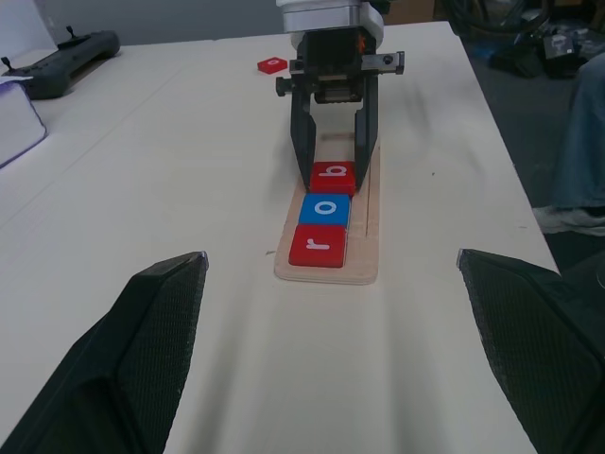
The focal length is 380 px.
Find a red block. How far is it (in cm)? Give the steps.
Position in the image: (318, 245)
Opposite edges: (291, 246), (345, 246)
Size in pixels = 345 - 291 = 54 px
Actual size ~ 3.1 cm
Distance = focal length * actual size / size in pixels = 380 * 3.1 / 54 = 21.8 cm
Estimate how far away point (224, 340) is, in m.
0.188
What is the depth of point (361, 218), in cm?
23.9
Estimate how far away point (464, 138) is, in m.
0.305
